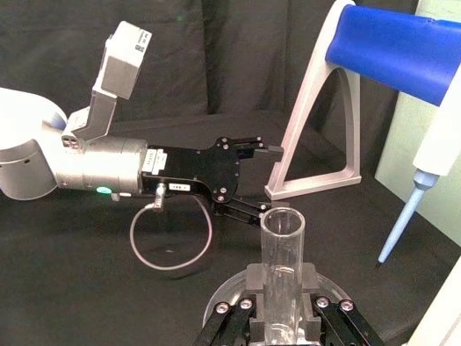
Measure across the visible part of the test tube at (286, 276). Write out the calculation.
Physical span ≈ 1.5 cm
Endpoints: (263, 276), (301, 276)
Apparent span = 301 - 263 = 38 px
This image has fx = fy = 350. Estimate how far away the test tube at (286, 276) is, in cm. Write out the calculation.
Distance from the camera = focal length × physical span / apparent span = 350 × 1.5 / 38 = 13.8 cm
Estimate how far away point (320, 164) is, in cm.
62.5
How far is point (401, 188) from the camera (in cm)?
95.1
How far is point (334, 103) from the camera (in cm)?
89.6
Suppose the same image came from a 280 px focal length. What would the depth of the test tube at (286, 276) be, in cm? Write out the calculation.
Distance from the camera = focal length × physical span / apparent span = 280 × 1.5 / 38 = 11.1 cm
